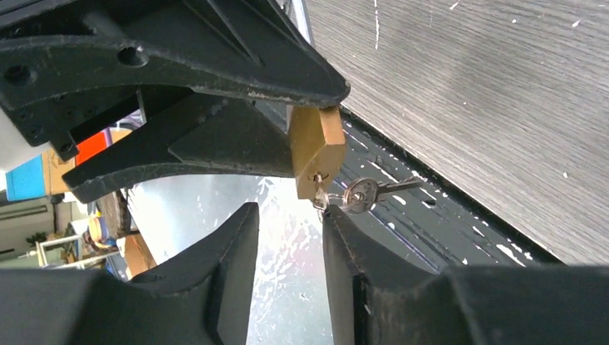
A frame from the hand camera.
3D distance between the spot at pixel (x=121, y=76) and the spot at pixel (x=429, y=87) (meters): 0.235
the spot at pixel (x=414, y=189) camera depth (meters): 0.311
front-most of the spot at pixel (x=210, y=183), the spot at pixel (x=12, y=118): spot at pixel (x=12, y=118)
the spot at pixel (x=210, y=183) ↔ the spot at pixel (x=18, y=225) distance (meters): 4.791
